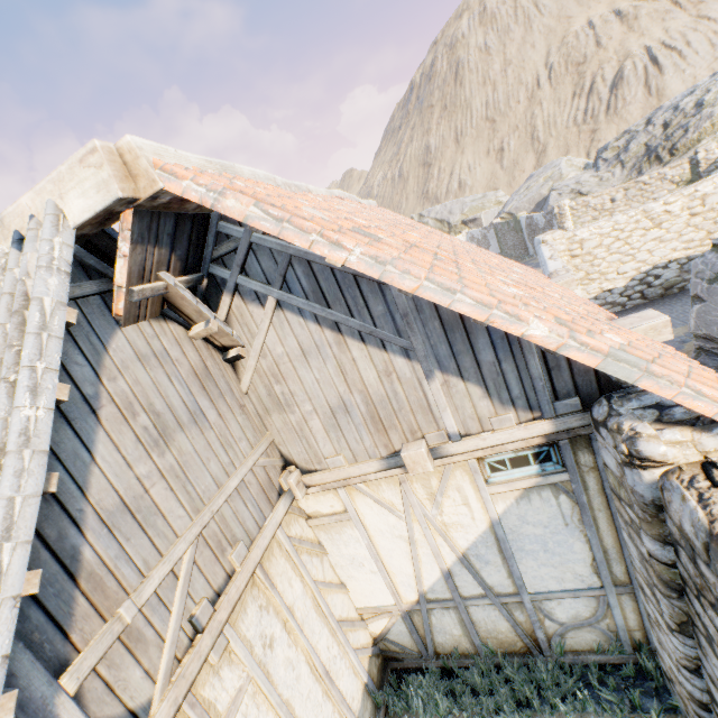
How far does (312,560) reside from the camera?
401cm

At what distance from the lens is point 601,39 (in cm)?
5153

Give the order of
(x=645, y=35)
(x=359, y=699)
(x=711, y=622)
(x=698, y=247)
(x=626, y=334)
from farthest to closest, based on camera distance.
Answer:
1. (x=645, y=35)
2. (x=698, y=247)
3. (x=359, y=699)
4. (x=626, y=334)
5. (x=711, y=622)

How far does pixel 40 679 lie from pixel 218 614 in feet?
3.43

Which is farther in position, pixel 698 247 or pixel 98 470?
pixel 698 247

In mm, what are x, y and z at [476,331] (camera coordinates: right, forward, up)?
(922, 2822, 216)

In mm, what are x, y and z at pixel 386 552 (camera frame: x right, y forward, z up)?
(310, 4055, -2186)

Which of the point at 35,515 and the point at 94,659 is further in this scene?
the point at 94,659

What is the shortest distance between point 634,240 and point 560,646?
1175 centimetres

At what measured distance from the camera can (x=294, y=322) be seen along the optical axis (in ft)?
10.5

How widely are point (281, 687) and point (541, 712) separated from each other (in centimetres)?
258

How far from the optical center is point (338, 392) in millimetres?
3352

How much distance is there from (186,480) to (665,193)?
950 inches

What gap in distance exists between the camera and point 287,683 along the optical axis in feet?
10.4

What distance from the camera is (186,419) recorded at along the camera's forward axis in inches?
112

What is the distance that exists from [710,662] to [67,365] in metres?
4.57

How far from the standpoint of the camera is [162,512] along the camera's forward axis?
7.94 feet

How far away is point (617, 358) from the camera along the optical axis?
1.99 meters

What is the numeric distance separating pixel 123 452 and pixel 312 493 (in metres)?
2.09

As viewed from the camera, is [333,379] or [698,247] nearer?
[333,379]

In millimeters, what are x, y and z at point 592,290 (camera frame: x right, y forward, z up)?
(7697, 11812, 2270)

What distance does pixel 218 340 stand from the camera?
3.32 metres

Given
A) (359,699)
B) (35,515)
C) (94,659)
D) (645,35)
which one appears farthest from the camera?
(645,35)
